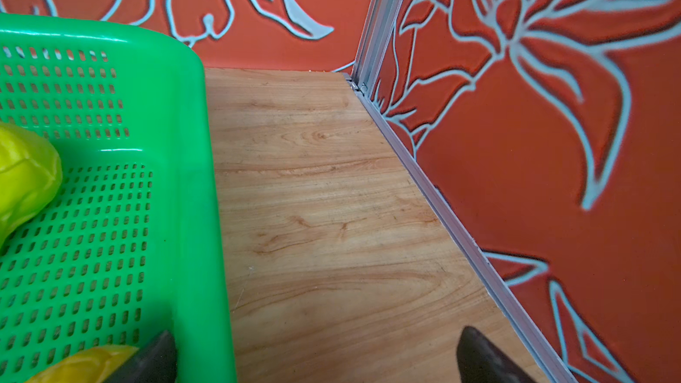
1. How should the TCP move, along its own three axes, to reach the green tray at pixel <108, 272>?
5.5 inches left; 1.9 inches down; 3.2 inches forward
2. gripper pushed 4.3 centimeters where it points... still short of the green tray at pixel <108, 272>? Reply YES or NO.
YES
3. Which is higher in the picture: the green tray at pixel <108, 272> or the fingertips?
the green tray at pixel <108, 272>
